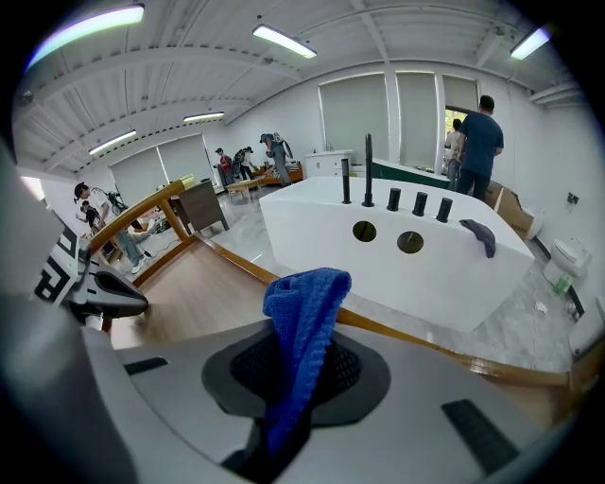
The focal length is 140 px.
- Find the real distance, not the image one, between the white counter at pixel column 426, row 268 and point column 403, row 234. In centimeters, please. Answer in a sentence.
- The segment joining the white counter at pixel column 426, row 268 and point column 403, row 234 has a length of 19 centimetres.
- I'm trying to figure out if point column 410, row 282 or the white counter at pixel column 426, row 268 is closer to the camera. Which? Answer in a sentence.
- In this photo, of point column 410, row 282 and the white counter at pixel column 426, row 268, the one closer to the camera is the white counter at pixel column 426, row 268.
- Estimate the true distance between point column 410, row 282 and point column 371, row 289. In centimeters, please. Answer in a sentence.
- Between point column 410, row 282 and point column 371, row 289, the distance is 23 centimetres.
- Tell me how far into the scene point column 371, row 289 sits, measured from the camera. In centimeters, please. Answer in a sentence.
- Looking through the camera, point column 371, row 289 is about 76 centimetres away.
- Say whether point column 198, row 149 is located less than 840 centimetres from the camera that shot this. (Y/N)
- Y
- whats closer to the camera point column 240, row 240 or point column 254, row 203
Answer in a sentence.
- Point column 240, row 240 and point column 254, row 203 differ in depth, and the closer of them is point column 240, row 240.
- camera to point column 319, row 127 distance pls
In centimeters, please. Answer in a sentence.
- The camera's distance to point column 319, row 127 comes out to 284 centimetres.
